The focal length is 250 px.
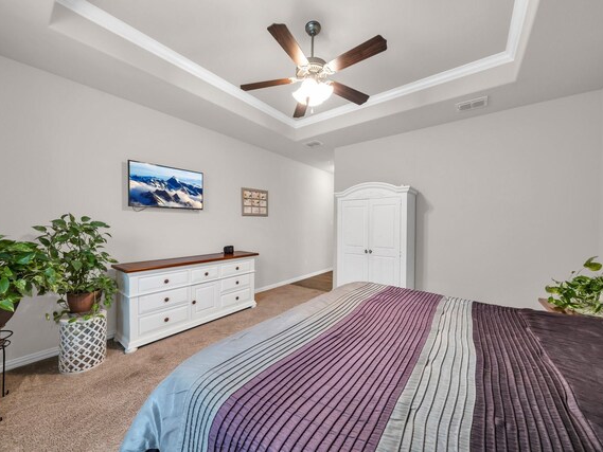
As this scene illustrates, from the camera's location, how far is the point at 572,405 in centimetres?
74

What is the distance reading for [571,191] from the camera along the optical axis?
274 cm

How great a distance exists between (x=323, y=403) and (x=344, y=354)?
318mm

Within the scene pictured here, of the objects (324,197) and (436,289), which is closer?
(436,289)

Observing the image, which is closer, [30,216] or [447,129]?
[30,216]

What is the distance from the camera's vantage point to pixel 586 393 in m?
0.78

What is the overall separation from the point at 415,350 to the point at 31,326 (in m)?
3.05

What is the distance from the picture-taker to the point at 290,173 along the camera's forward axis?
5.08 metres

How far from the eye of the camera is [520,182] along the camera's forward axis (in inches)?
117

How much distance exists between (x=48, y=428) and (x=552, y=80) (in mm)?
4764

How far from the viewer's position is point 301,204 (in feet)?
17.7

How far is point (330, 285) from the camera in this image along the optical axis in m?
4.92

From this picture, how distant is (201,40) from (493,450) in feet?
9.97

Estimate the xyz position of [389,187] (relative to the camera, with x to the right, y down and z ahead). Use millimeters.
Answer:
(1116, -489, 3259)

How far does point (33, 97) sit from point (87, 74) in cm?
49

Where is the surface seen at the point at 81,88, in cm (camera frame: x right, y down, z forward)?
(-216, -135, 240)

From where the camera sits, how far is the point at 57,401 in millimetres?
1681

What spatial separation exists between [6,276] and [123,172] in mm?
1590

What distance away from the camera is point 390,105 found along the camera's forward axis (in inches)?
123

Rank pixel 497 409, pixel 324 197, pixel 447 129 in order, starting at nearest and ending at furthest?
pixel 497 409 < pixel 447 129 < pixel 324 197

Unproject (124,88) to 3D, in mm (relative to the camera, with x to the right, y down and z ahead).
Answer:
(-1782, -1385, 2476)

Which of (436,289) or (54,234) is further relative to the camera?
(436,289)

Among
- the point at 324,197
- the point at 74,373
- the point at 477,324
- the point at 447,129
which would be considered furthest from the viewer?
the point at 324,197
